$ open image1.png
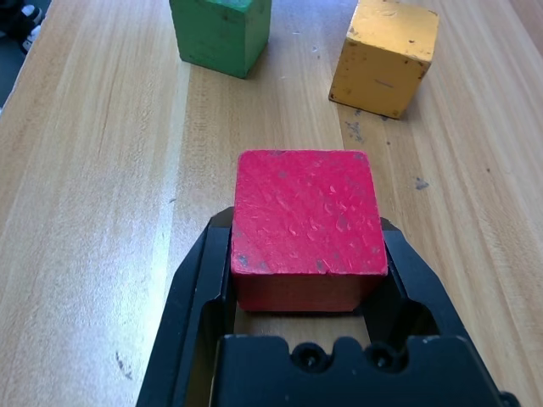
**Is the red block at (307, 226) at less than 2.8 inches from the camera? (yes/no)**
No

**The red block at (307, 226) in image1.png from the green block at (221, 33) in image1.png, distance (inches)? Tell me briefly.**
Roughly 4.8 inches.

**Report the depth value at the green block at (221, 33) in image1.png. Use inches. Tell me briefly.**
Estimated at 6.6 inches.

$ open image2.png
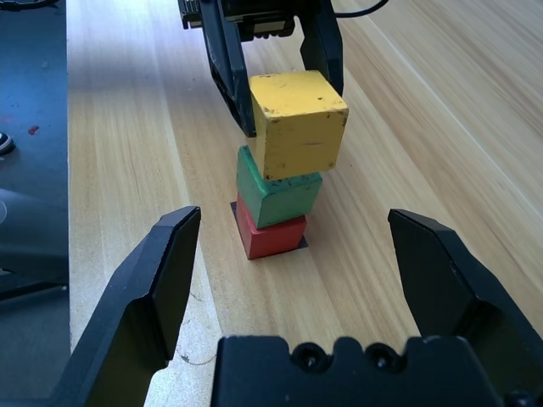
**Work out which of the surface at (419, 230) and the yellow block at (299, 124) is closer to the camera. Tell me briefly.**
The nearer one is the surface at (419, 230).

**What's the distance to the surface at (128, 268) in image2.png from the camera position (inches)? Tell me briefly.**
That's 3.4 inches.

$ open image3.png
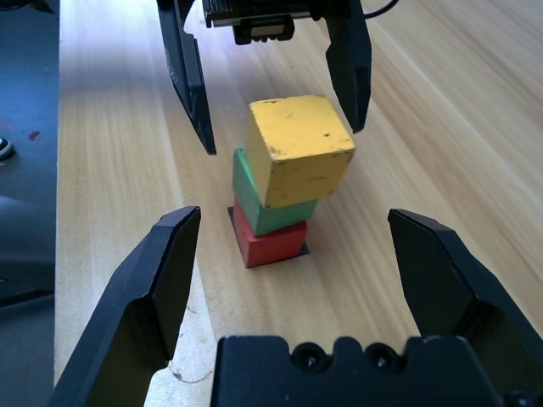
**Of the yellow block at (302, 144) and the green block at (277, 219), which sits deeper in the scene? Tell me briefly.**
That's the green block.

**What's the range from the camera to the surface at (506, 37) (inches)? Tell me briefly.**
Estimated at 18.7 inches.

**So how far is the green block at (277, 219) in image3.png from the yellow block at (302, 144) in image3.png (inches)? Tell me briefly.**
About 2.5 inches apart.

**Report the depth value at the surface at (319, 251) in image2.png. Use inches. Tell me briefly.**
That's 10.4 inches.

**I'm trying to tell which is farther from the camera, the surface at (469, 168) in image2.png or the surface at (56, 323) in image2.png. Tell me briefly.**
The surface at (56, 323) in image2.png, it's more distant.

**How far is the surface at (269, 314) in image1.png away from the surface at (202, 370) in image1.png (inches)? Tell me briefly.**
The distance is about 2.3 inches.

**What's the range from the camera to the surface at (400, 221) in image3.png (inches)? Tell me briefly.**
Roughly 4.8 inches from the viewpoint.

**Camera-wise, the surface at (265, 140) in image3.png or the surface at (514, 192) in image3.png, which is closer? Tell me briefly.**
That's the surface at (265, 140) in image3.png.

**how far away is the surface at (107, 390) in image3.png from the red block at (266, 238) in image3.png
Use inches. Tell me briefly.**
I'd say 5.9 inches.

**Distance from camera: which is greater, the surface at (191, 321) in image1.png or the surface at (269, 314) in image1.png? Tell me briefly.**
The surface at (269, 314) in image1.png sits farther back.

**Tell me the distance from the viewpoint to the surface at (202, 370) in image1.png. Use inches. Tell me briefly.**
2.9 inches or so.

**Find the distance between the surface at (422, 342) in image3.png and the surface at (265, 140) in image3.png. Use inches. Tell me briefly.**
Roughly 4.1 inches.

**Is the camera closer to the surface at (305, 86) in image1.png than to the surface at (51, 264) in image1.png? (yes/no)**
No

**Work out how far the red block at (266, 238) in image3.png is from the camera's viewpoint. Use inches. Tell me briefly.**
8.3 inches, roughly.

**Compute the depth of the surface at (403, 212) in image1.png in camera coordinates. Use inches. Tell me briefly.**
The depth is 6.0 inches.

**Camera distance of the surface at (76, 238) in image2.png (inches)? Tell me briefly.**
Somewhere near 9.6 inches.

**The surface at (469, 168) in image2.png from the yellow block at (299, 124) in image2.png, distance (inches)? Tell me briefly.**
It's about 10.5 inches.

